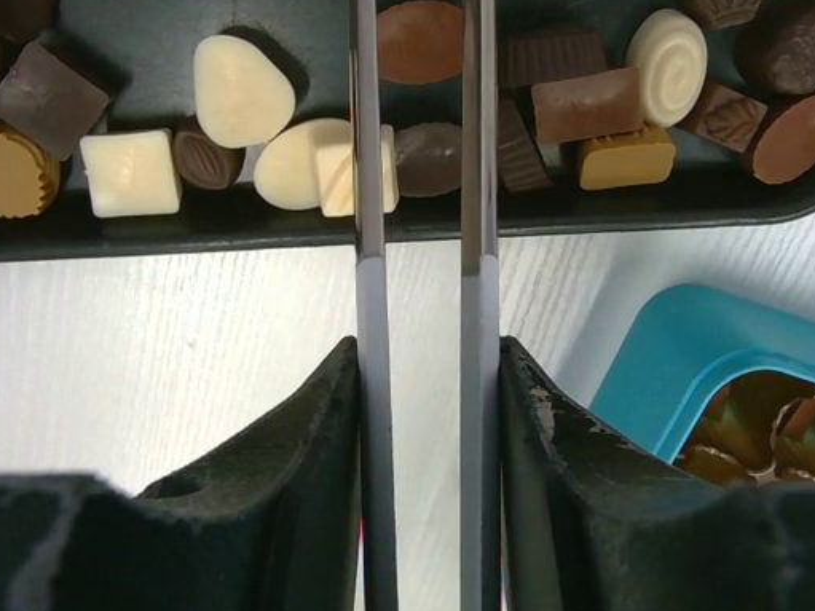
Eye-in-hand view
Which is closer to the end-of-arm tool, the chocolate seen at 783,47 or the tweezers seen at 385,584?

The tweezers.

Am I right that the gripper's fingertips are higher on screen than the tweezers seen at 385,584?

Yes.

